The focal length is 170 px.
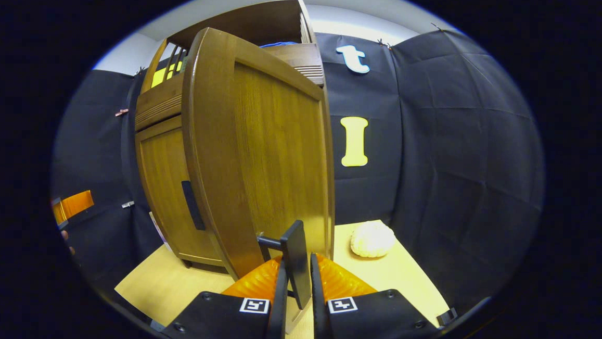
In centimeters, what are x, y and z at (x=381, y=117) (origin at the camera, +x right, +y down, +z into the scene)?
(46.9, -35.3, 86.0)

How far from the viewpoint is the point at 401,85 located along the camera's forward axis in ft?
2.60

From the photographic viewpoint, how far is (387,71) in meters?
0.80

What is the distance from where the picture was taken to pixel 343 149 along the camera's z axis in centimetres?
89.5

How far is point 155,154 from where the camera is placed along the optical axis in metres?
0.31

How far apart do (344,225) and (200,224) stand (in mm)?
645

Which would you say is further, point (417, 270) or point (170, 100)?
point (417, 270)

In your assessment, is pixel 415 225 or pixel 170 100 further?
pixel 415 225

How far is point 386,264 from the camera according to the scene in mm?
439

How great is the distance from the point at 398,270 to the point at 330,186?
0.44 meters

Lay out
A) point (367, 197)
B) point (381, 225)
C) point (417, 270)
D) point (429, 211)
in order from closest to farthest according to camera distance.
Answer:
point (417, 270)
point (381, 225)
point (429, 211)
point (367, 197)

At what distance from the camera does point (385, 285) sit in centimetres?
34.7

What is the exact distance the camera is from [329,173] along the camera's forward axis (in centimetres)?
33.9

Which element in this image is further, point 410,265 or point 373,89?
point 373,89

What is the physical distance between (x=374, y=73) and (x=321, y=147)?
0.90m

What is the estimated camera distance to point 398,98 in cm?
83.9

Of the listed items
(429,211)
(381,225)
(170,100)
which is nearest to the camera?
(170,100)

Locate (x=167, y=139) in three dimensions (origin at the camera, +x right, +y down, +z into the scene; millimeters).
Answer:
(-322, -89, 304)

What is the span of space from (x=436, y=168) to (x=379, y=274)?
2.152 feet

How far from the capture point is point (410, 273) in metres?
0.36

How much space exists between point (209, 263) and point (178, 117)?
48.8cm

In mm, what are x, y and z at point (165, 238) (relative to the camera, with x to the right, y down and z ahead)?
(-451, 250, 368)

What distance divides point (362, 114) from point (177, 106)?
86.8 cm
